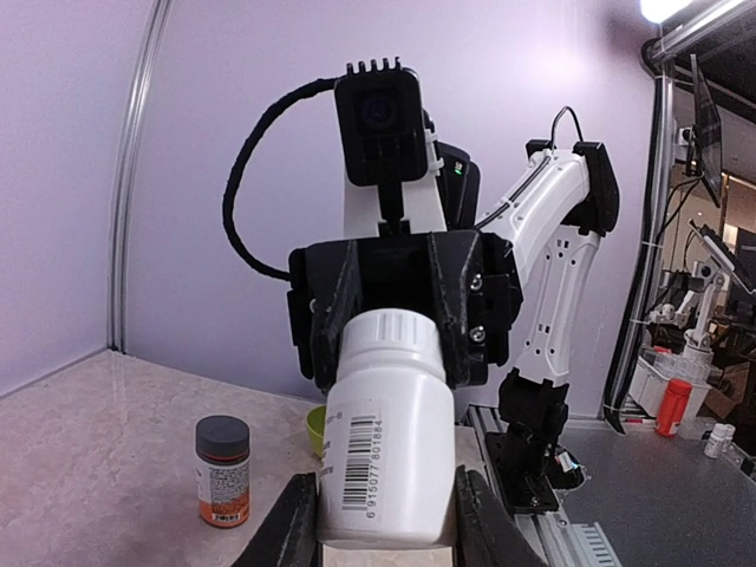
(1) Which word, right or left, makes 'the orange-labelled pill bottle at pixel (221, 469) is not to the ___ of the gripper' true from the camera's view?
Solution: Right
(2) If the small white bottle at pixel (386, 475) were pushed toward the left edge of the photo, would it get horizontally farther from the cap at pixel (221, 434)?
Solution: No
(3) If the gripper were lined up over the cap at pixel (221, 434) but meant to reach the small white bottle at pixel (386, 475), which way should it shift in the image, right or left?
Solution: Right
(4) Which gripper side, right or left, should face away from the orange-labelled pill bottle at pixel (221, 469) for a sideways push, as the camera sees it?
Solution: Right
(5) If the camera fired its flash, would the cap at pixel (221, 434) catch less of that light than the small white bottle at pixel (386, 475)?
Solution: Yes
